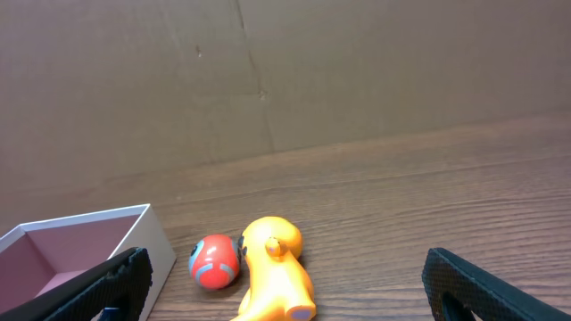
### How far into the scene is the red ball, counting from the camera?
31.1 centimeters

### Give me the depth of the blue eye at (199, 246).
32.0 centimeters

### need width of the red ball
5.4 centimeters

